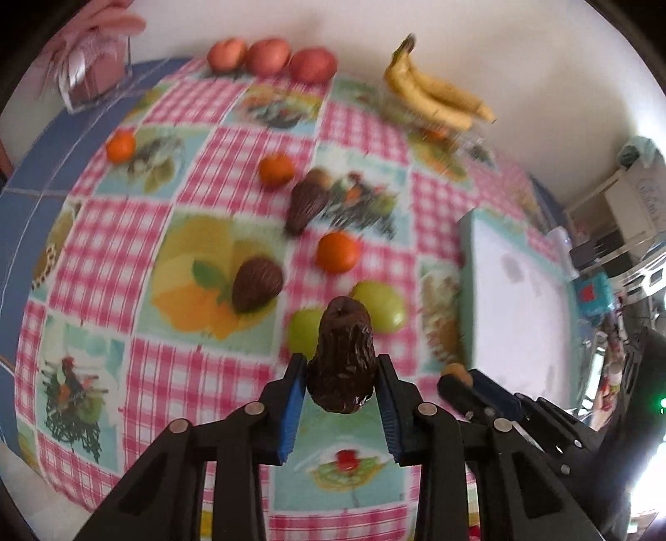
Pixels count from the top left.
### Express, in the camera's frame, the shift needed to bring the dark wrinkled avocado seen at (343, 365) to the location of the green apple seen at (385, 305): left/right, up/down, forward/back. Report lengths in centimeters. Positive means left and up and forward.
[-3.4, +2.0, +9.1]

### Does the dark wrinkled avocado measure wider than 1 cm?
yes

